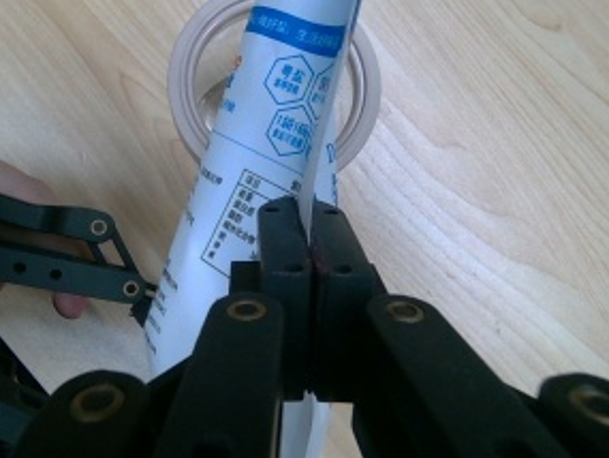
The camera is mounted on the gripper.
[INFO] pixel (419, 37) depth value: 0.279 m
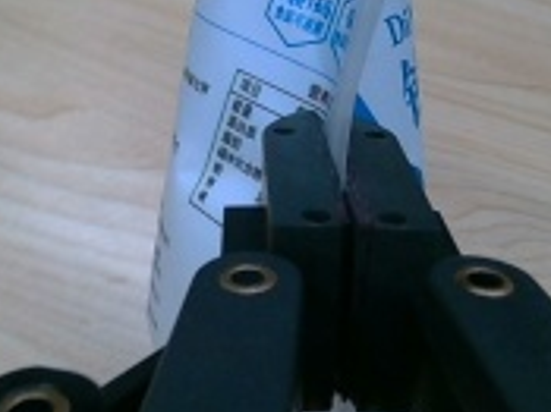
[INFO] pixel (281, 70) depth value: 0.128 m
